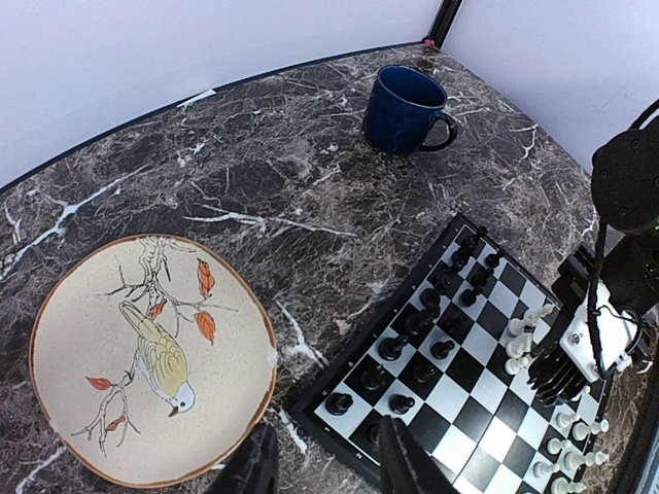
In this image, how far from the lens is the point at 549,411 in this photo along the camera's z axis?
10.59 inches

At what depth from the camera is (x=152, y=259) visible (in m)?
0.282

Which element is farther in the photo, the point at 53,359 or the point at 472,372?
the point at 472,372

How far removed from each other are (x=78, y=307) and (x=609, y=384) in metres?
0.550

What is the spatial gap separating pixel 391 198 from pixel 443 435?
10.02 inches

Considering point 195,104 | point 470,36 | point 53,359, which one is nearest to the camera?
point 53,359

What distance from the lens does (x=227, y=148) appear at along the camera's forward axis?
385mm

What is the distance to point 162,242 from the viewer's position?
28.6 cm

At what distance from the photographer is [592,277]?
187 millimetres

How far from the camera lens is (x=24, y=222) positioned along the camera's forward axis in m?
0.285

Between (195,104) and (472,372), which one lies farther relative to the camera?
(195,104)

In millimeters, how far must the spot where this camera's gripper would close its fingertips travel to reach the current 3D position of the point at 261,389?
161

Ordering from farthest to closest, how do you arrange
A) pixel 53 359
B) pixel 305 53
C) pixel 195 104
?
pixel 305 53
pixel 195 104
pixel 53 359

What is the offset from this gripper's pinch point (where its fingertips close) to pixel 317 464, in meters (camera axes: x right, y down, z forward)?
(-0.005, 0.112, 0.144)

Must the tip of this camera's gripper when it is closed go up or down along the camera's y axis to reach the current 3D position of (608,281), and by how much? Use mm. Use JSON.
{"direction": "up", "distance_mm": 30}

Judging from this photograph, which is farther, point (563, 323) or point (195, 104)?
point (195, 104)

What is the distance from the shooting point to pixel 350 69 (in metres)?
0.531

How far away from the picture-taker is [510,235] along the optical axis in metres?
0.401

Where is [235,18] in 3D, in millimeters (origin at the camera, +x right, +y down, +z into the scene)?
(-114, -307, 393)

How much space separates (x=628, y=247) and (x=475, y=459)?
8.06 inches

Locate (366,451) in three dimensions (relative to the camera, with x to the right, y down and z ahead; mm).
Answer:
(34, 152, 233)

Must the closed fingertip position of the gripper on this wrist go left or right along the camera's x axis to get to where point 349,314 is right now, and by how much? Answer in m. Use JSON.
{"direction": "right", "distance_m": 0.023}

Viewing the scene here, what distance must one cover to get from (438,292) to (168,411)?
0.815 feet

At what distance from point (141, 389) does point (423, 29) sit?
844 millimetres

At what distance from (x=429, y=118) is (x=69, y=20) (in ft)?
1.366

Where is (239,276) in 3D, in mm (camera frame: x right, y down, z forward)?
(-72, 25, 308)

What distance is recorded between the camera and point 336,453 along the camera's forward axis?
9.08 inches
